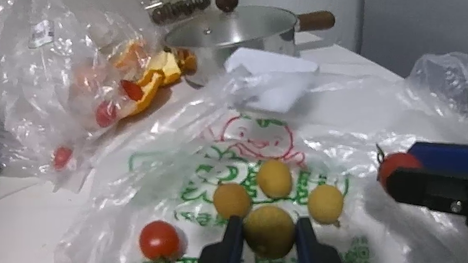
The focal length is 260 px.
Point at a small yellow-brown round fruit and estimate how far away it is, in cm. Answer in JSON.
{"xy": [269, 232], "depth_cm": 11.4}
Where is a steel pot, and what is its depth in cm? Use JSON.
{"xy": [244, 34], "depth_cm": 27.4}
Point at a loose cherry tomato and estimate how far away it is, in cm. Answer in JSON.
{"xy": [159, 240], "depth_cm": 14.2}
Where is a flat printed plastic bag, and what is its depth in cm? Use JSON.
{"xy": [169, 184], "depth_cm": 17.6}
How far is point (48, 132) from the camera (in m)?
0.192
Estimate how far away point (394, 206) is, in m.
0.166
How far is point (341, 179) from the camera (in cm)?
18.8
